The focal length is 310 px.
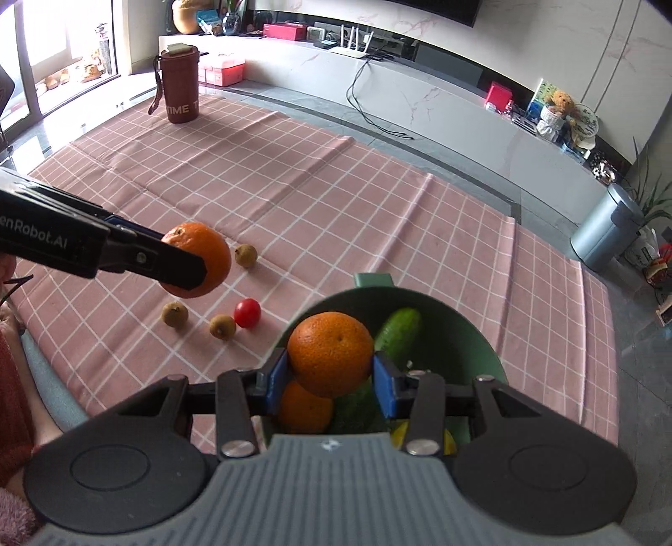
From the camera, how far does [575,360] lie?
343mm

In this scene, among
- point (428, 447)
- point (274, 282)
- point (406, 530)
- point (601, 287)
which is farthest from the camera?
point (601, 287)

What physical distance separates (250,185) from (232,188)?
0.026 m

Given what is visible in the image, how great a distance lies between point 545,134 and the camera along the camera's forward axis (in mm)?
1252

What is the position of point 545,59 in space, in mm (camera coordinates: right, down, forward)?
(1139, -1190, 1048)

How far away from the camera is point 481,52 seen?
1.224 meters

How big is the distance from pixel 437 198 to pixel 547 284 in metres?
0.234

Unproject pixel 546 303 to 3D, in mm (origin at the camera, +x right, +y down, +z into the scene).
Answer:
(327, 32, 397)

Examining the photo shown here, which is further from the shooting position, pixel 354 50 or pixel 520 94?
pixel 354 50

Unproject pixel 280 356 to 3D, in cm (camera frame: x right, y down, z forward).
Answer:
(-2.2, 3.2, 13.3)

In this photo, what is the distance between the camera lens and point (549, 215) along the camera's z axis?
135.2cm

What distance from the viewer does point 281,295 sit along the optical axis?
337 millimetres

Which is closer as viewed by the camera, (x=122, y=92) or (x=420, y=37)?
(x=420, y=37)

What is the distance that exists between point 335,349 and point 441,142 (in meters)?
1.695

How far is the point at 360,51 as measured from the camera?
4.797ft

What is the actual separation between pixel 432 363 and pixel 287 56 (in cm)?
192.1

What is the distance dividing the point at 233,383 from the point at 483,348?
225mm

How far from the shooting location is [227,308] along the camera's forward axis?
31.7 centimetres

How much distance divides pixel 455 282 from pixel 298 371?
0.310m

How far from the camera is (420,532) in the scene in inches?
1.33

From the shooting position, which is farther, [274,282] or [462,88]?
[462,88]

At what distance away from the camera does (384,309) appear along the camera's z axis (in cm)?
26.8

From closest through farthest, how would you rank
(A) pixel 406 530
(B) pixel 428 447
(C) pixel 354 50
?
(A) pixel 406 530 → (B) pixel 428 447 → (C) pixel 354 50
